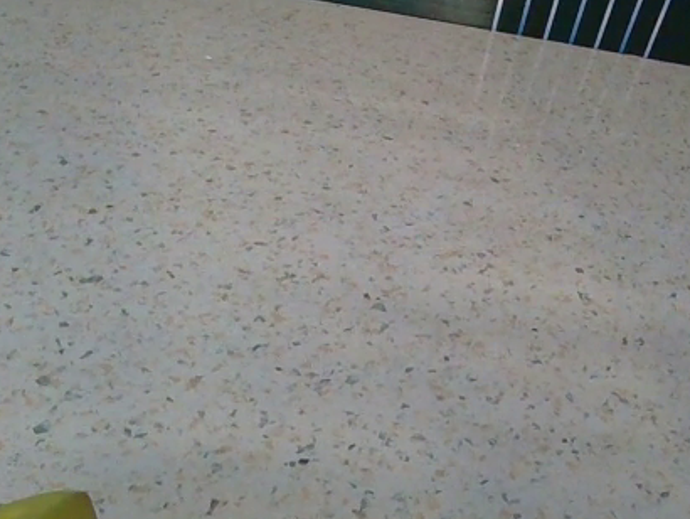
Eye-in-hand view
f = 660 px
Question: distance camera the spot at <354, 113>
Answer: Approx. 34.5 centimeters.

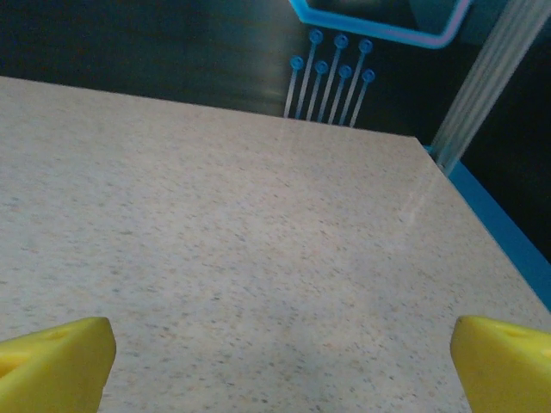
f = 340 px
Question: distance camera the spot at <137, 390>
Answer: Approx. 20.3 centimeters.

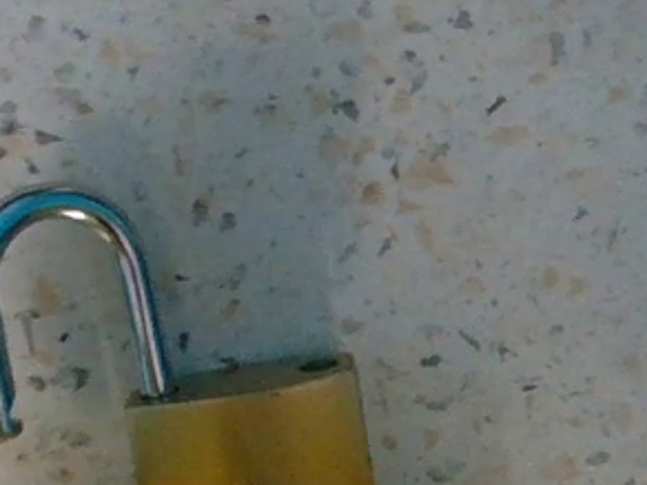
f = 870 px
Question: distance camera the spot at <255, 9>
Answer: Approx. 9.3 centimeters.

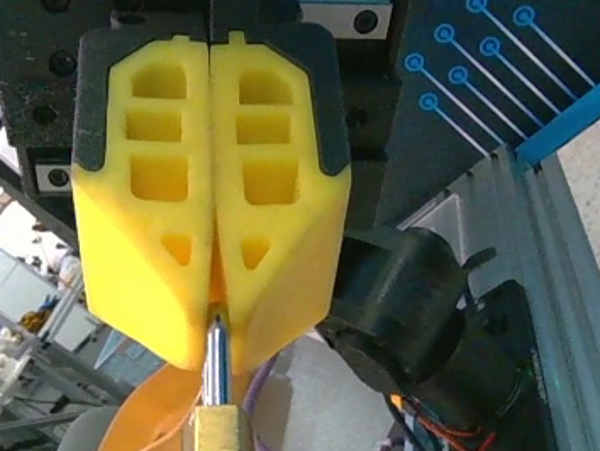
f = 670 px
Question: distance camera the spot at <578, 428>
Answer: Approx. 39.0 centimeters.

